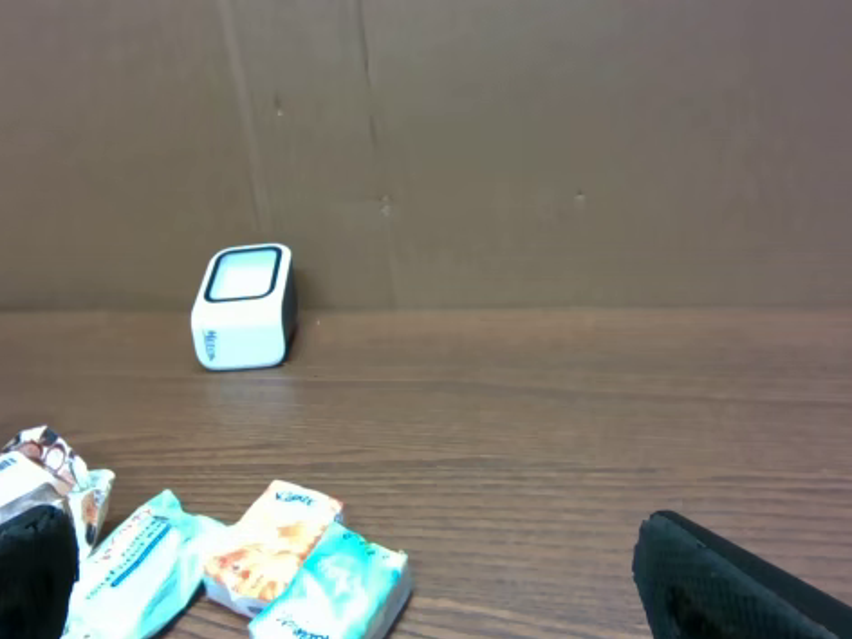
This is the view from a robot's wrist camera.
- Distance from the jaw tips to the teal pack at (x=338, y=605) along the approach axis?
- roughly 12.2 cm
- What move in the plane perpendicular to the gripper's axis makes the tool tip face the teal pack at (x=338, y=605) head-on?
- left by 1.1 cm; down by 16.4 cm
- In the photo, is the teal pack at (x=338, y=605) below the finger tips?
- yes
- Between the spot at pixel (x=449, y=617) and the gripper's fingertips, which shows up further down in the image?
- the spot at pixel (x=449, y=617)
